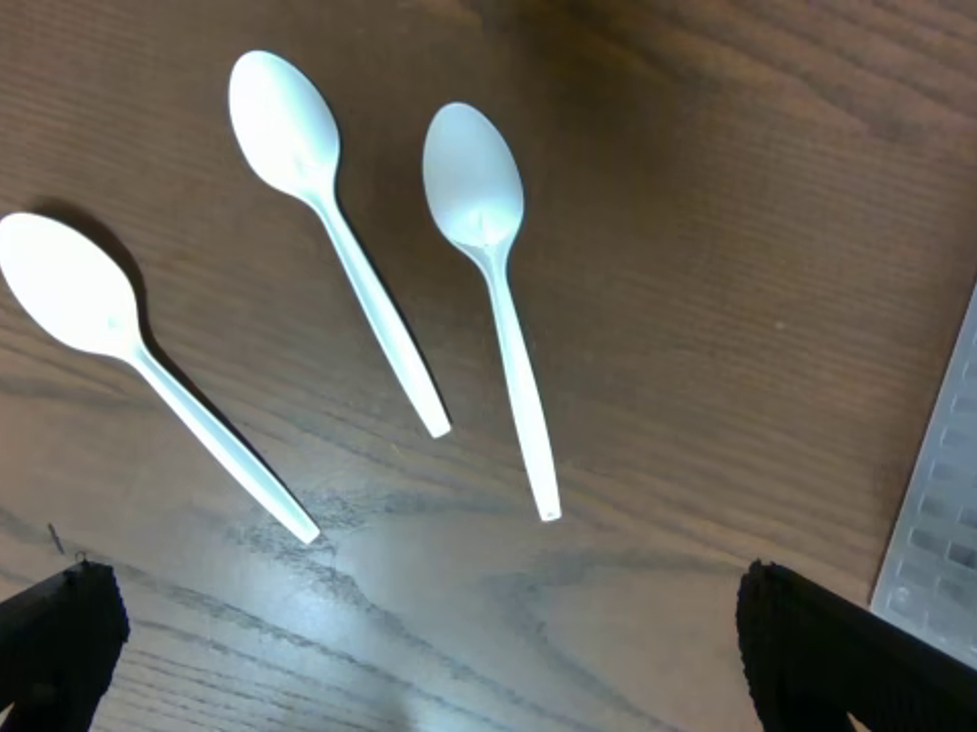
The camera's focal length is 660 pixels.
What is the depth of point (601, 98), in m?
0.260
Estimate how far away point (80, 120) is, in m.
0.260
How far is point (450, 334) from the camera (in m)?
0.263
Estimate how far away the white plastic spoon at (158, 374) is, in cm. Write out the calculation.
True size ≈ 17.6 cm
Endpoints: (2, 219), (317, 533)
Size in the image = √((317 − 2)² + (533 − 219)²) = 445 px
Depth = focal length × true size ÷ size in the image = 660 × 17.6 ÷ 445 = 26.1 cm
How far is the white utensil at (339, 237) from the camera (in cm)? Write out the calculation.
True size ≈ 16.8 cm
Endpoints: (247, 53), (438, 435)
Size in the image = √((438 − 247)² + (435 − 53)²) = 427 px
Depth = focal length × true size ÷ size in the image = 660 × 16.8 ÷ 427 = 26.0 cm
